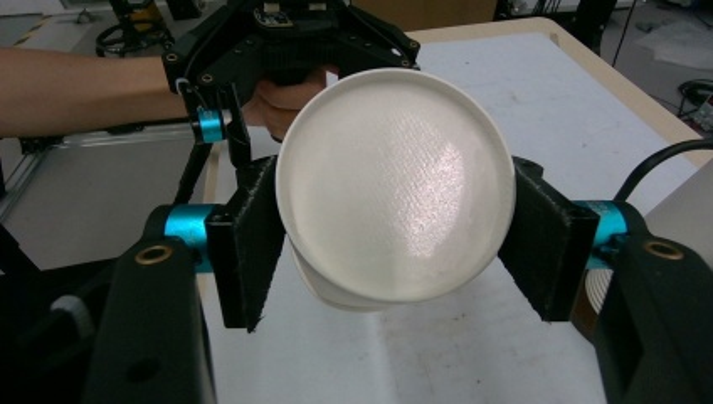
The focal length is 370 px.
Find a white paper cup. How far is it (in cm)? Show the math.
Location: (397, 172)
Opposite edges: (282, 220), (507, 151)
Size in pixels = √((507 − 282)² + (220 − 151)²) = 235 px
True size ≈ 6.2 cm
Distance from the camera = focal length × true size / size in pixels = 370 × 6.2 / 235 = 9.8 cm
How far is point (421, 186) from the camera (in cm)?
9.8
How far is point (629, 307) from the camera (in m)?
0.063
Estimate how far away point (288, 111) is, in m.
0.261
